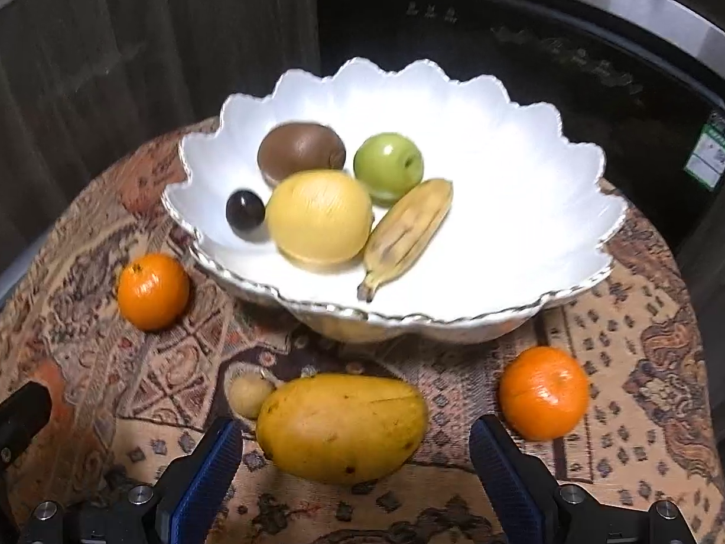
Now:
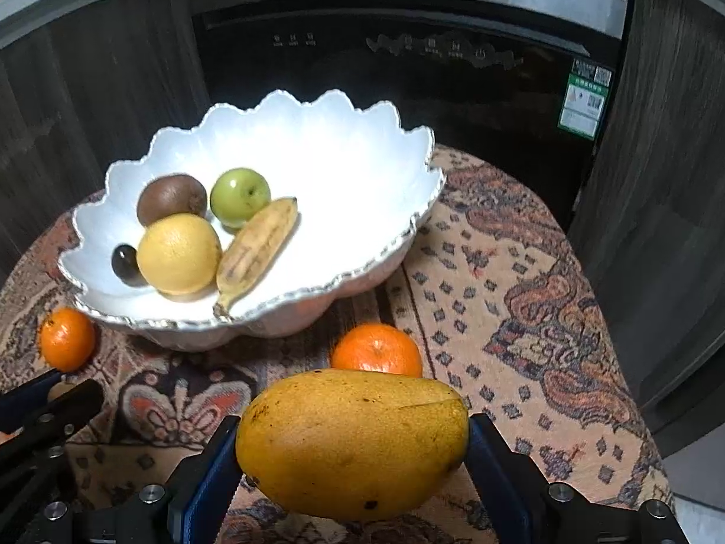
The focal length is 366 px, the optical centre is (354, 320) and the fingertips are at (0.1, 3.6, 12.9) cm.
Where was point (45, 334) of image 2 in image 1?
[128, 281]
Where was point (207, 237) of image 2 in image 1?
[365, 204]
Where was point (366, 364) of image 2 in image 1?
[546, 392]
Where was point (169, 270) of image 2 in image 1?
[318, 233]
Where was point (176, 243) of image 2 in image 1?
[333, 204]
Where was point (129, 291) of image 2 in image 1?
[243, 246]
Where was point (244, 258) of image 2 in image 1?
[404, 238]
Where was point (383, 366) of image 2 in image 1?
[559, 395]
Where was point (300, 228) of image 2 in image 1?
[450, 216]
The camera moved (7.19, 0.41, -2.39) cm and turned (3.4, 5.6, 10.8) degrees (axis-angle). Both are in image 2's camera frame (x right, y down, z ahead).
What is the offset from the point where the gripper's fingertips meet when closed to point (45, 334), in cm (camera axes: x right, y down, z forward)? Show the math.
In image 1: (128, 281)
Lens distortion: too large to triangulate
Estimated depth ≈ 19.4 cm
Right of the camera ≈ -22.4 cm
Down from the camera ≈ 1.0 cm
From the fingertips = (right, down, depth) - fingertips = (-22.4, 1.0, 19.4) - (0.1, 3.6, 12.9) = (-22.5, -2.6, 6.5) cm
Between the fingers? no
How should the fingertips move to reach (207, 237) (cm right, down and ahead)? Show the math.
In image 1: (365, 204)
Lens distortion: too large to triangulate
Estimated depth ≈ 21.9 cm
Right of the camera ≈ -9.5 cm
Down from the camera ≈ -5.4 cm
From the fingertips = (right, down, depth) - fingertips = (-9.5, -5.4, 21.9) - (0.1, 3.6, 12.9) = (-9.6, -9.0, 9.0) cm
Between the fingers? no
